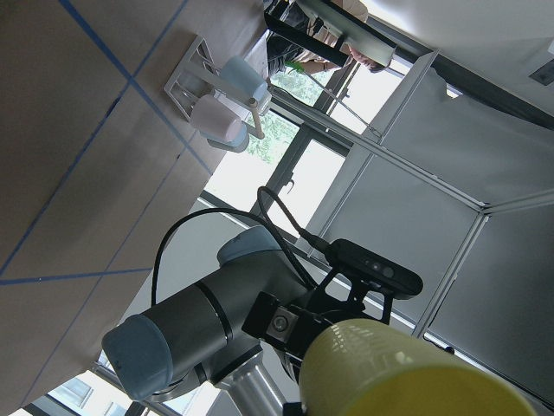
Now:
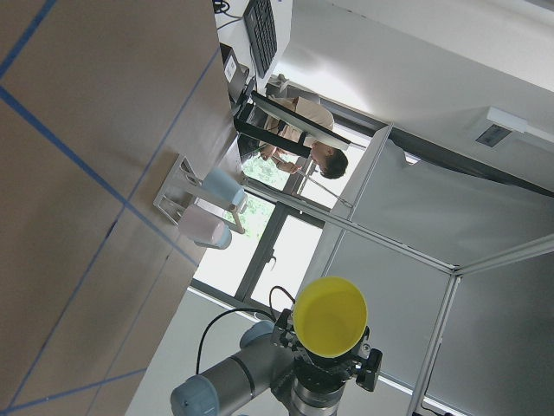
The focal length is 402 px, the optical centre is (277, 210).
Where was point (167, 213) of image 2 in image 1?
[179, 104]
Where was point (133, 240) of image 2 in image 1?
[140, 127]
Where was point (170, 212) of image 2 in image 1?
[183, 103]
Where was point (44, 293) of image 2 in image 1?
[33, 165]
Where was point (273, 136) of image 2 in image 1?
[307, 38]
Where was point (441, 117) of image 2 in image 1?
[494, 46]
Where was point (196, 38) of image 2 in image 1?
out of view
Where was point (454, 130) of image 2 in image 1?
[507, 63]
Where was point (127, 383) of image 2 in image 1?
[132, 280]
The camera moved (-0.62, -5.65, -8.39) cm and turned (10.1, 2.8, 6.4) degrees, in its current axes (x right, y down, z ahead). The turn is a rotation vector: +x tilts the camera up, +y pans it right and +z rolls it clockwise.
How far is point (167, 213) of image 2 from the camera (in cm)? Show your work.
In image 1: (179, 104)
Lens distortion: small
Corrected for the turn = (179, 104) rotated by (-10.1, -2.8, -6.4) degrees = (154, 188)
Disparity in y = 188 - 213 = -25 px
Pixels from centre = 188 - 210 = -22 px
Depth = (focal length * move down - pixels from centre * move ahead) / disparity = (402 * (-5.65) - (-22) * (-8.39)) / (-25) = (-2271.3 - 184.58) / (-25) = -2455.88 / (-25) = 98.2 cm
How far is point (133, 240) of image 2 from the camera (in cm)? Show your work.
In image 1: (140, 127)
Lens distortion: small
Corrected for the turn = (140, 127) rotated by (-10.1, -2.8, -6.4) degrees = (116, 215)
Disparity in y = 215 - 240 = -25 px
Pixels from centre = 215 - 210 = 5 px
Depth = (focal length * move down - pixels from centre * move ahead) / disparity = (402 * (-5.65) - 5 * (-8.39)) / (-25) = (-2271.3 - (-41.95)) / (-25) = -2229.35 / (-25) = 89.2 cm
